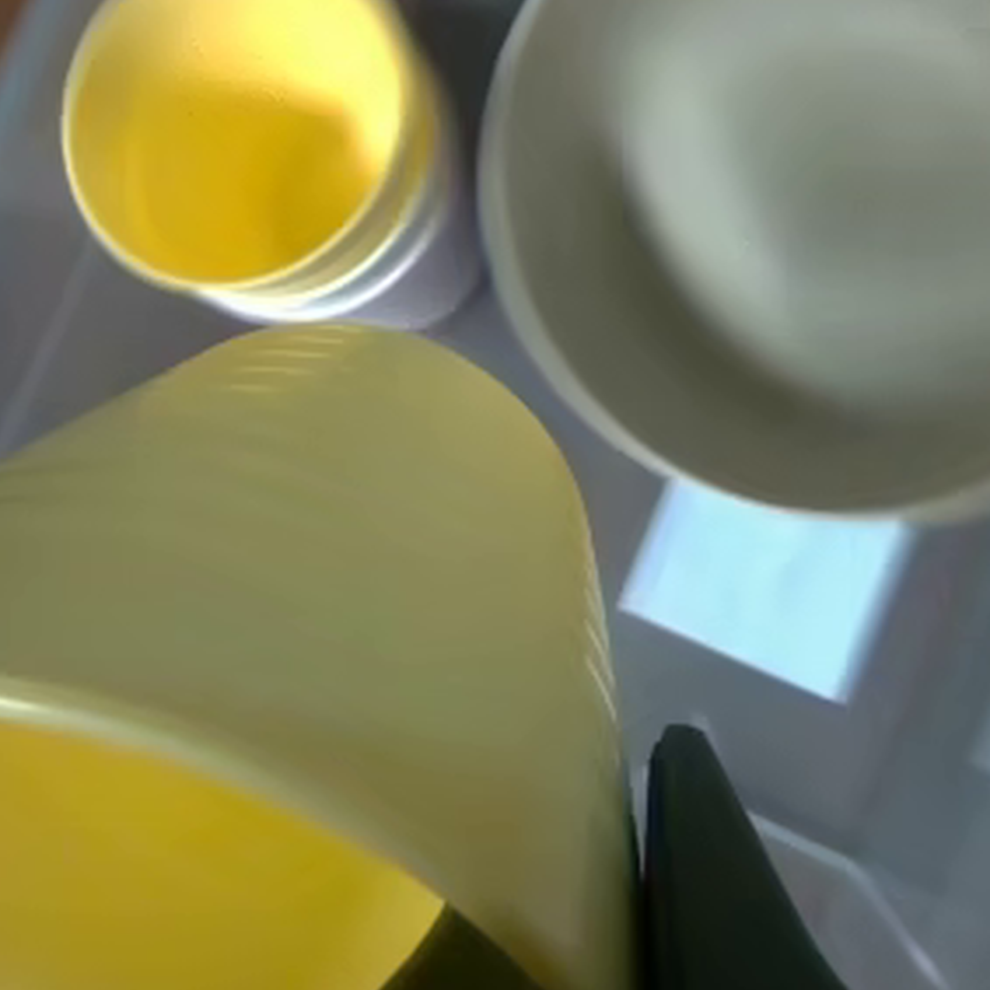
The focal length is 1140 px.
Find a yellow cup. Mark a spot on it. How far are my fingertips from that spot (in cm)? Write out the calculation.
Where the fingertips would meet: pixel (610, 821), depth ≈ 9.5 cm
Yellow cup: pixel (253, 110), depth ≈ 28.8 cm
Ahead = object depth - fingertip depth = 28.8 - 9.5 = 19.3 cm
Right of the fingertips ≈ -9.1 cm
Down from the fingertips ≈ -11.0 cm
Straight-line distance = √(ahead² + right² + down²) = √(19.3² + (-9.1)² + (-11.0)²) = 24.0 cm
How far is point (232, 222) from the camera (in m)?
0.291
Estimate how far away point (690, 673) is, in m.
0.346
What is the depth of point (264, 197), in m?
0.301
